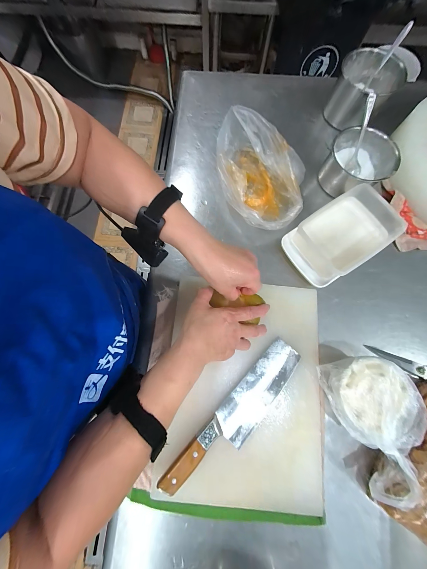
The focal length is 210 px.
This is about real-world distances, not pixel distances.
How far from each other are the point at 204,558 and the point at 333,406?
31.7 centimetres

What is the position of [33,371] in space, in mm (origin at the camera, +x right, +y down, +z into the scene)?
(-117, 56, 135)

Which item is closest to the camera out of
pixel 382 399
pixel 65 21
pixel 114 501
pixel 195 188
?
pixel 114 501

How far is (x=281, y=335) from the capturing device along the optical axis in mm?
394

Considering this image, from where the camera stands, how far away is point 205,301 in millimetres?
317

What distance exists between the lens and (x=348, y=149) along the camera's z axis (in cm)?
48.8

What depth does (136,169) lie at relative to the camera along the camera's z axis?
258 millimetres

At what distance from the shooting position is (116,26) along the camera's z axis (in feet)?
4.961

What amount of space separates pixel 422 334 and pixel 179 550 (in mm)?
577

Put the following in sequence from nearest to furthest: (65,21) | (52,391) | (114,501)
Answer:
1. (52,391)
2. (114,501)
3. (65,21)

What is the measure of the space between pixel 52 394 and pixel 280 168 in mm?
500

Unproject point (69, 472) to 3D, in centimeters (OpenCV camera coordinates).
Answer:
(-13.4, 17.4, 19.6)

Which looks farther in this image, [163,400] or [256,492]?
[256,492]

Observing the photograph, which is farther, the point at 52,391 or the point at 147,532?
the point at 147,532

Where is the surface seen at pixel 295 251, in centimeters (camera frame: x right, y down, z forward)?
(17.6, -7.2, 44.6)

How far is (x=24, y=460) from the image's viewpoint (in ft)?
0.445

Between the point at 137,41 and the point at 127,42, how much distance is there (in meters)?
0.083

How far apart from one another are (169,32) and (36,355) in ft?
8.036

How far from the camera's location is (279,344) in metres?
0.392

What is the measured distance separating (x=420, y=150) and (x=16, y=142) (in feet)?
2.348

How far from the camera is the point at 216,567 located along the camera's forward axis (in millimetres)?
342

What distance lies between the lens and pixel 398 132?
489mm

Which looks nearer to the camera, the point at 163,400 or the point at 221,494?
the point at 163,400
